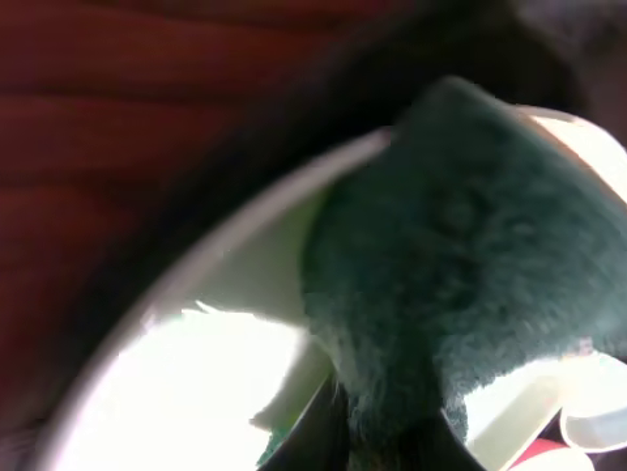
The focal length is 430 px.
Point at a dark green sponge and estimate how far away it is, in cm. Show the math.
Position in the image: (483, 261)
Edge pixels: (440, 84), (514, 368)
Size in the image = sqrt((514 - 440)**2 + (368 - 84)**2) = 293 px
True size ~ 6.4 cm
Depth = focal length * true size / size in the image = 430 * 6.4 / 293 = 9.4 cm
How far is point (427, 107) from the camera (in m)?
0.10
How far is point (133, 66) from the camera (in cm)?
6.8
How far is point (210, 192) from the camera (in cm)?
8.5
